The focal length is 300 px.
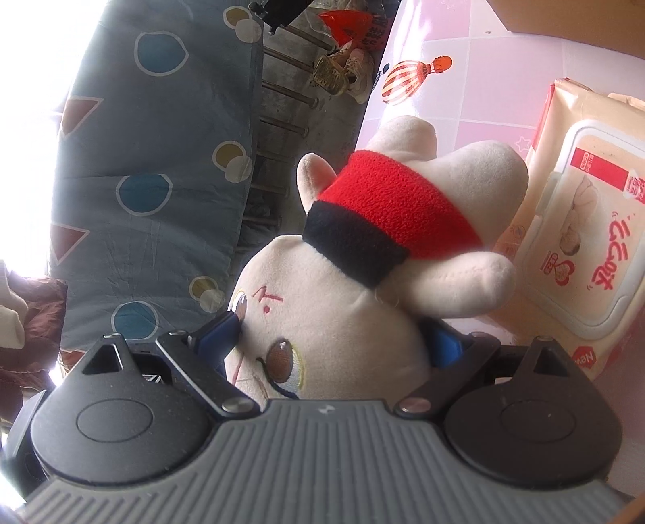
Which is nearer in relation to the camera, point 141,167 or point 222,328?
point 222,328

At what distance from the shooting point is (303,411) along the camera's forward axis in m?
0.061

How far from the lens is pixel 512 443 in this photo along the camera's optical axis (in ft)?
0.150

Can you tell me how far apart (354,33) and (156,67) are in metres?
0.762

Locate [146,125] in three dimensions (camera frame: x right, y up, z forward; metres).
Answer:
(-0.699, 0.495, 0.941)

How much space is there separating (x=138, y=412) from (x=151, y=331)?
148.4cm

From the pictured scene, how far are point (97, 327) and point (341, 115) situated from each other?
1473 millimetres

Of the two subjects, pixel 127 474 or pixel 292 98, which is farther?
pixel 292 98

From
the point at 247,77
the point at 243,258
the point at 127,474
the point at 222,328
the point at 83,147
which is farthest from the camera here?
the point at 243,258

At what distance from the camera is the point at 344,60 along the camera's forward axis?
103.6cm

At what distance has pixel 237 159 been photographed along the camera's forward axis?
1207 mm

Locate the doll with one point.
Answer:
(363,283)

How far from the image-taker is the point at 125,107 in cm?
86.6

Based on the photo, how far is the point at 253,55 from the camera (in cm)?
103.9

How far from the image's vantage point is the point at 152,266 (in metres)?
1.166

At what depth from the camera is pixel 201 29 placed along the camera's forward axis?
888 millimetres

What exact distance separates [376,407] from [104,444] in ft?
0.204

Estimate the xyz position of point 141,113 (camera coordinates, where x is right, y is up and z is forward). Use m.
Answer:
(-0.715, 0.539, 0.911)
